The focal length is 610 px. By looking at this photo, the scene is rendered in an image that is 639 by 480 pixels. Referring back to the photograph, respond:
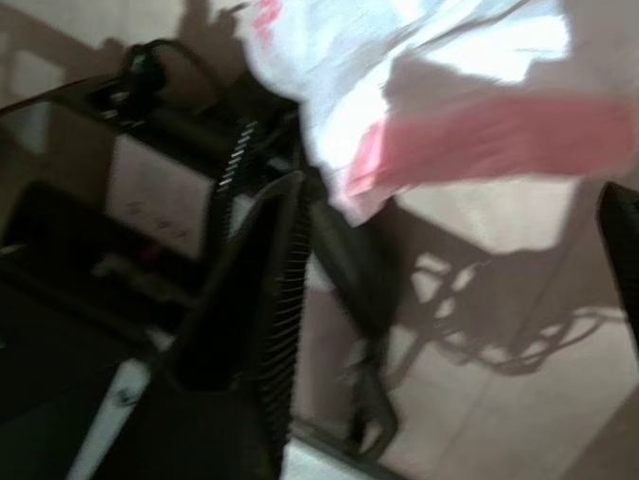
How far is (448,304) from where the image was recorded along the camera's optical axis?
0.804 m

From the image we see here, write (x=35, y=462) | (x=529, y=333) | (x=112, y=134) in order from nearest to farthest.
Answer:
(x=35, y=462) → (x=112, y=134) → (x=529, y=333)

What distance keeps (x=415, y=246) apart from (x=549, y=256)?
0.171 m

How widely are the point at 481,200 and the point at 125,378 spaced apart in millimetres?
457

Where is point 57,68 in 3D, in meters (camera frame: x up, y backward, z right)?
(0.231, -0.862, -0.346)

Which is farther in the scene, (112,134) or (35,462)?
(112,134)

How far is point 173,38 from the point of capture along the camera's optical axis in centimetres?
77.0

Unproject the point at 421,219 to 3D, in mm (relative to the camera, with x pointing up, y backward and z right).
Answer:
(26, -757, 130)

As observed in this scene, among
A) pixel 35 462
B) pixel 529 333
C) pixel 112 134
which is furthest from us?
pixel 529 333

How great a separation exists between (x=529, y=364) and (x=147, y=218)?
538 mm

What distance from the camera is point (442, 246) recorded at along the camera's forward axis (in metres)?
0.763

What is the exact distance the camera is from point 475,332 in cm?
81.2

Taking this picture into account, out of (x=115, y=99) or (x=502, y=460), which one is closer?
(x=115, y=99)

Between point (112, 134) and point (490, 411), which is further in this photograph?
point (490, 411)

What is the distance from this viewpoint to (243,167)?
519 mm

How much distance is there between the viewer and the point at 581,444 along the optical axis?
2.779ft

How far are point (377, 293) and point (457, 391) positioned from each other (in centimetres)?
28.1

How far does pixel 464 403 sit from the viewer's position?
892mm

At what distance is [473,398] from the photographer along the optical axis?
0.881 metres

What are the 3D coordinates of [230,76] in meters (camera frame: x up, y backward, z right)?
(0.201, -0.761, -0.106)

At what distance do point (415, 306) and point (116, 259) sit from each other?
40.6 cm

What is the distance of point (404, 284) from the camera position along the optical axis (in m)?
0.817

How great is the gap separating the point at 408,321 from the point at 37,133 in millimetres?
506
